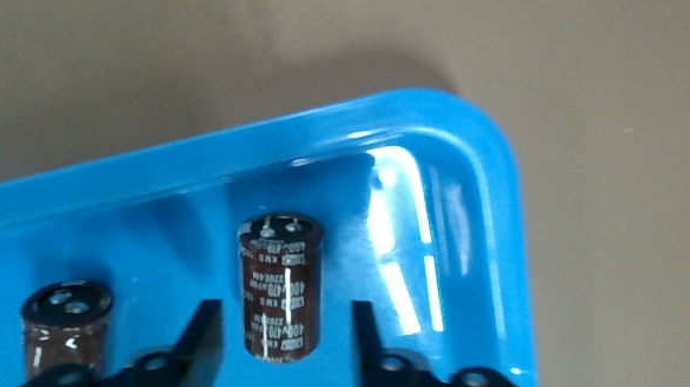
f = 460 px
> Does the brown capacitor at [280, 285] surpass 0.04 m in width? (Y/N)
N
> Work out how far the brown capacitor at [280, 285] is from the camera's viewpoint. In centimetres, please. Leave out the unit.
14.4
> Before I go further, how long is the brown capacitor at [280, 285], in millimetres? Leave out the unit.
49
